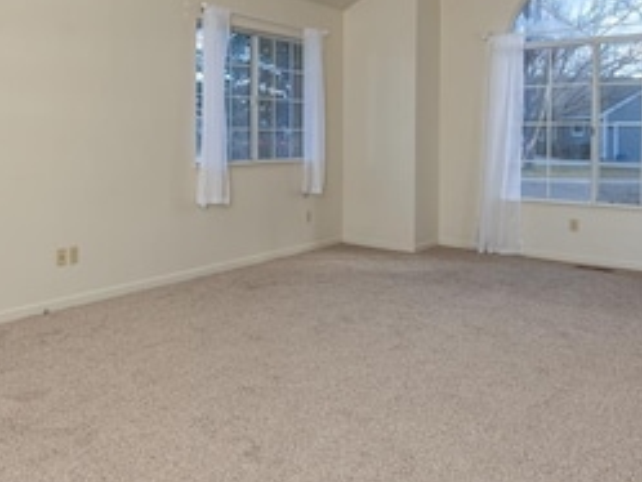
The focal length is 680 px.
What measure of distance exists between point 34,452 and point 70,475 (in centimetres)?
21

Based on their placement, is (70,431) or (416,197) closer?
(70,431)

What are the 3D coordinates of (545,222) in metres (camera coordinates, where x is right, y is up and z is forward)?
(1.84, 0.22, 6.35)

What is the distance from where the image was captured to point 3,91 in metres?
3.39

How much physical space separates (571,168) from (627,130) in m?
0.53

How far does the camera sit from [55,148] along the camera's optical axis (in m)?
3.76

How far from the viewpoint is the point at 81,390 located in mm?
2834

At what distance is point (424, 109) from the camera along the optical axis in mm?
6267

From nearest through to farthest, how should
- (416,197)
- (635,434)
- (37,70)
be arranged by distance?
1. (635,434)
2. (37,70)
3. (416,197)

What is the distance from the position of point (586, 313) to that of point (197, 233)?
2.53 m

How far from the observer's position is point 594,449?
270 cm

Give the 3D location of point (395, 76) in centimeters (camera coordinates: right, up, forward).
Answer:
(63, 152, 619)

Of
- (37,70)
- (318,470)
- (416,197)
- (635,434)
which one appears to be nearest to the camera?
(318,470)

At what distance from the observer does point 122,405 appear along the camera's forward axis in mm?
2726

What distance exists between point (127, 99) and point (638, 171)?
4136 mm

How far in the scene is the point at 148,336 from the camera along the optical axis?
3601mm

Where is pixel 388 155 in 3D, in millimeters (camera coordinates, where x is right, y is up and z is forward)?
(553, 814, 6343)

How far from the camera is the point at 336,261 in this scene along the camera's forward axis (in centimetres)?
577

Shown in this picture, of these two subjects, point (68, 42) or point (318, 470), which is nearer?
point (318, 470)

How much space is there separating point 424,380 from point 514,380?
0.40 metres

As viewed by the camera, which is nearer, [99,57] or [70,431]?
[70,431]

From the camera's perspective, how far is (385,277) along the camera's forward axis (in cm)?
527

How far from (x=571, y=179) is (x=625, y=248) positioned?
673 millimetres
